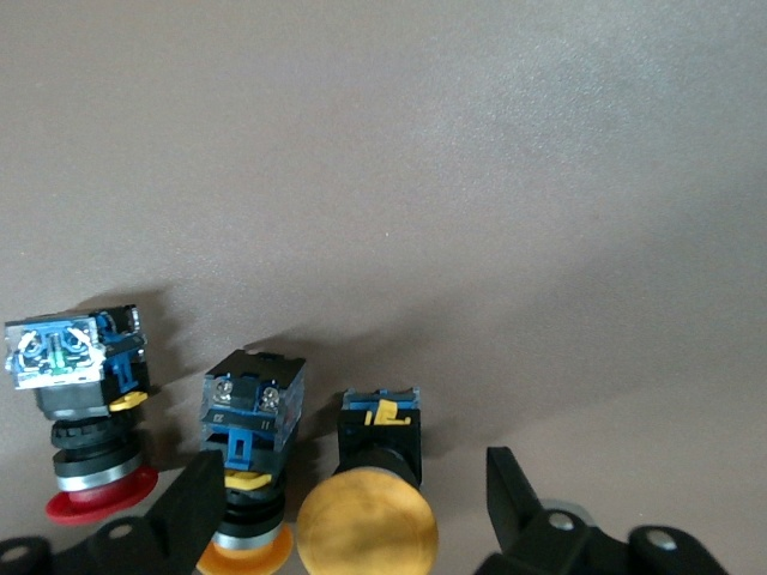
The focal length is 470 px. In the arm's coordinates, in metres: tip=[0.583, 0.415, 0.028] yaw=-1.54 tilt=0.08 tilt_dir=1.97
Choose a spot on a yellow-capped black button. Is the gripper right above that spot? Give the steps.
Yellow-capped black button: at (366, 515)
Where the gripper would land: (355, 458)
Error right in the picture: about 0.009 m
Error up in the picture: about 0.007 m (as if seen from straight overhead; perspective puts the point's pixel below the landing spot)
Picture right, in the arm's axes = (cos(yaw), sin(yaw)) = (cos(-1.54), sin(-1.54)) = (0.031, -1.000)
Picture up, in the arm's axes = (-sin(yaw), cos(yaw)) = (1.000, 0.031)
Move = error right * picture right + error up * picture up = 0.009 * (0.031, -1.000) + 0.007 * (1.000, 0.031) = (0.007, -0.009) m
New position = tip + move = (0.583, 0.415) + (0.007, -0.009) = (0.590, 0.406) m
Distance to move = sqrt(0.007^2 + (-0.009)^2) = 0.011 m
Lined up (within 0.02 m)? 0.011 < 0.02, so yes
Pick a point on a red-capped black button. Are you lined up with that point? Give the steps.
Red-capped black button: at (79, 418)
Where the gripper would land: (355, 458)
Error right in the picture: about -0.102 m
Error up in the picture: about 0.013 m
Picture right, in the arm's axes = (cos(yaw), sin(yaw)) = (cos(-1.54), sin(-1.54)) = (0.031, -1.000)
Picture up, in the arm's axes = (-sin(yaw), cos(yaw)) = (1.000, 0.031)
Move = error right * picture right + error up * picture up = -0.102 * (0.031, -1.000) + 0.013 * (1.000, 0.031) = (0.010, 0.102) m
New position = tip + move = (0.583, 0.415) + (0.010, 0.102) = (0.593, 0.517) m
Distance to move = sqrt(0.010^2 + 0.102^2) = 0.102 m
Lined up (within 0.02 m)? 0.102 >= 0.02, so no
